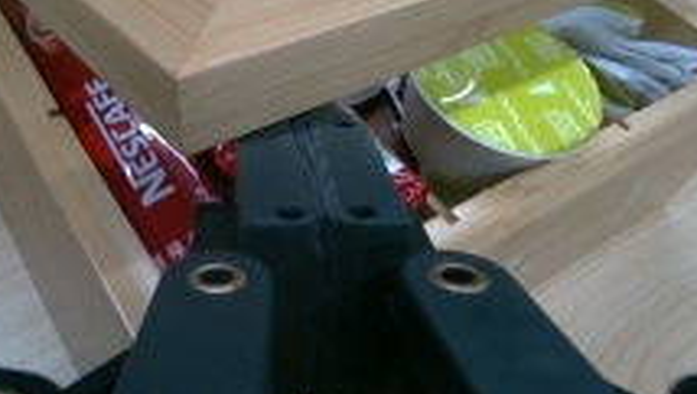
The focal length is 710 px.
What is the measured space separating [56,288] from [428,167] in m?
0.104

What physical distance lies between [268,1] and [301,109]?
15 mm

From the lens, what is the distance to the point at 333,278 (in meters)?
0.081

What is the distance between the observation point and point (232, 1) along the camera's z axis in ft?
0.307

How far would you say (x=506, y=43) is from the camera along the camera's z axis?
0.201m

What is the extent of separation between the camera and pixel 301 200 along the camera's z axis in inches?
3.26

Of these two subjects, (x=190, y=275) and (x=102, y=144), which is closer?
(x=190, y=275)

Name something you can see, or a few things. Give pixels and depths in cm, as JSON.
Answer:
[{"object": "box wall", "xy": [8, 138], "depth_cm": 17.3}]

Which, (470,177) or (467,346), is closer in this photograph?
(467,346)

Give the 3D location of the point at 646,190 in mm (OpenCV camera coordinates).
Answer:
(96, -3, 252)

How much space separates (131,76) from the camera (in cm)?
8.7

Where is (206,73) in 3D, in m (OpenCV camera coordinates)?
(-0.017, -0.014, 0.081)

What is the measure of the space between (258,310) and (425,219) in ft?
0.378

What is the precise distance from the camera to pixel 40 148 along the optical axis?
0.158 metres

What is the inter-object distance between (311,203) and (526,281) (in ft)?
0.561

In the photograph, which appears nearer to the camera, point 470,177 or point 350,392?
point 350,392

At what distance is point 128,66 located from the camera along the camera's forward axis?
3.41 inches

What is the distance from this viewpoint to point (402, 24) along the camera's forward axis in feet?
0.321
